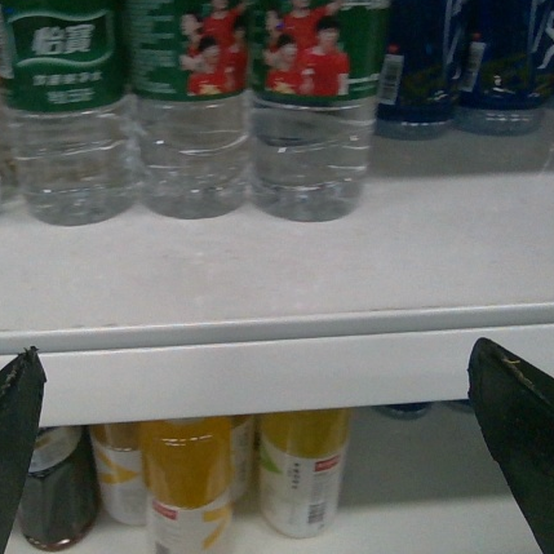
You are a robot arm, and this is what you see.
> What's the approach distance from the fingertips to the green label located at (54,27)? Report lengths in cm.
16.0 centimetres
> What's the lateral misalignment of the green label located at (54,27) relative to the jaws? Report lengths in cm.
7.1 centimetres to the left
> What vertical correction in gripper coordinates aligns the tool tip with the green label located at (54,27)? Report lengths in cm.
4.4 centimetres up
